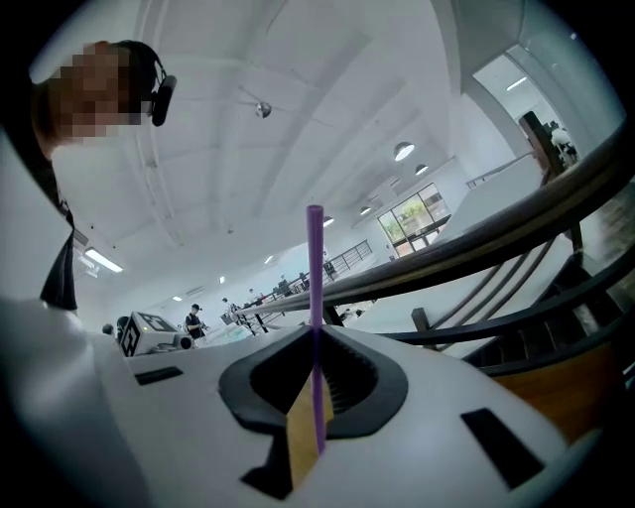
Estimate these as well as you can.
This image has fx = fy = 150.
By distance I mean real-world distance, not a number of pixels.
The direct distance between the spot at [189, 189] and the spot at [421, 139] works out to 7.36 m.
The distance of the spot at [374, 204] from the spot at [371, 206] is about 0.17 m.
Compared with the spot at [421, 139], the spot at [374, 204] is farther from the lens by 2.60 m.
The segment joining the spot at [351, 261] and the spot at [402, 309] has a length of 4.55 m.
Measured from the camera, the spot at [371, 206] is 6.71 m away.
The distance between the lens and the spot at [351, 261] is 6.49 m.
